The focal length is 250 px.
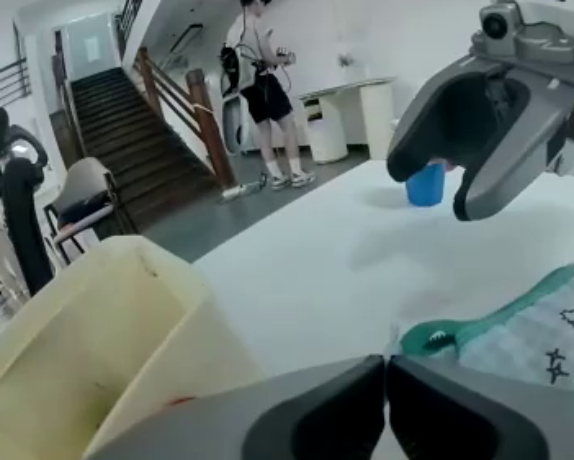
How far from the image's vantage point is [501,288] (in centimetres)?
13.7

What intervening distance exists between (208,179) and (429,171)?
120.24 inches

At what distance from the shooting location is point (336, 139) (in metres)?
2.540

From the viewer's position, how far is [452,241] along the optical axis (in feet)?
0.684

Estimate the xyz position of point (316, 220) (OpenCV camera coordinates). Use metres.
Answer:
(0.040, -0.014, 0.350)

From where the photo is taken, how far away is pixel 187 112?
291.6 cm

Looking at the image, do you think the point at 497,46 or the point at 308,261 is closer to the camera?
the point at 497,46

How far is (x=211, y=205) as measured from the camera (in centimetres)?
243.0

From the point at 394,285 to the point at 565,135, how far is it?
0.165 metres

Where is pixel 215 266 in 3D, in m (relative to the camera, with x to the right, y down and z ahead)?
(-0.091, 0.044, 0.325)

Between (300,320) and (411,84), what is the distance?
243.7 cm

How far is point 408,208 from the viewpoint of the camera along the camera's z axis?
29.7 centimetres

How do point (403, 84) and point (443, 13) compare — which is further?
point (403, 84)

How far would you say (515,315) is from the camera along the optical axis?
92mm

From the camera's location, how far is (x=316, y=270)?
0.810 feet

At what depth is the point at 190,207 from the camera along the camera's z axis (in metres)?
2.621

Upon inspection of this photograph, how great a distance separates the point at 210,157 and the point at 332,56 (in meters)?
1.702

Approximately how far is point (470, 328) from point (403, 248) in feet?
0.445

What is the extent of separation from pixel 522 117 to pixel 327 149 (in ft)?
8.656

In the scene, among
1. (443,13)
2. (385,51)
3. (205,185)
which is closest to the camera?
(443,13)

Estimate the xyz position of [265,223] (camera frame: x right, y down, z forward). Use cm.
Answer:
(-3.3, -1.0, 39.3)

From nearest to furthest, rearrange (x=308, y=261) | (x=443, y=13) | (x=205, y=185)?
(x=308, y=261), (x=443, y=13), (x=205, y=185)

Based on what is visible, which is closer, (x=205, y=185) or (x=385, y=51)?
(x=385, y=51)
